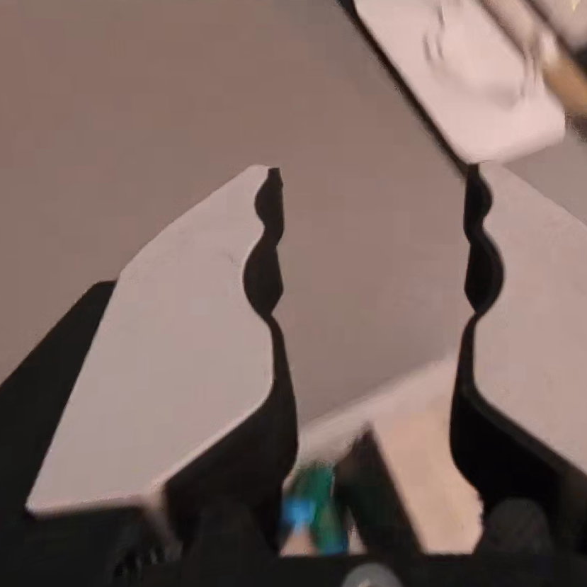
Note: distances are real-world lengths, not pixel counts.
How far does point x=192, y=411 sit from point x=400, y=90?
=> Roughly 0.493 m.
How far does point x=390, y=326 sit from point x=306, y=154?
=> Roughly 0.153 m.
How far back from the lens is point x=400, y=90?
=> Roughly 0.509 m.
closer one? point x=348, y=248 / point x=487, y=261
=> Point x=487, y=261.
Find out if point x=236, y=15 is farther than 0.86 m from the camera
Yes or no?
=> No.
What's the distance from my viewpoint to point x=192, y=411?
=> Roughly 0.078 m.
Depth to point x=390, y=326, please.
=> Roughly 0.409 m.
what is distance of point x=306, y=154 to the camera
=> Roughly 0.450 m.
